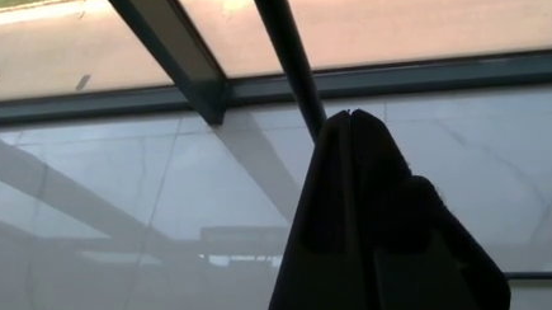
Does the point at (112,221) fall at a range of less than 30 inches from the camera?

No

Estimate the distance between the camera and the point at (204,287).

Approx. 40.5 inches

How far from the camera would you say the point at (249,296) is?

Approx. 39.0 inches

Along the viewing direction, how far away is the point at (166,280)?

Approx. 41.9 inches

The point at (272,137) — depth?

Approx. 45.2 inches

